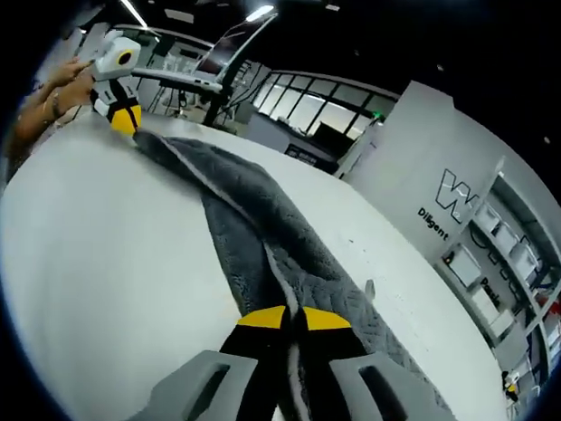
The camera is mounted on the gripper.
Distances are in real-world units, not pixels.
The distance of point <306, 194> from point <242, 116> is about 5.68 metres.
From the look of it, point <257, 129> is 2.58 metres from the camera.
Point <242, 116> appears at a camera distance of 5.23 metres.
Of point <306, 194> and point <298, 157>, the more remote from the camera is point <298, 157>.
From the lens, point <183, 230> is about 0.17 metres away.
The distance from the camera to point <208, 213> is 0.21 metres.
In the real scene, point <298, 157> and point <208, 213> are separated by 2.19 metres, point to point.
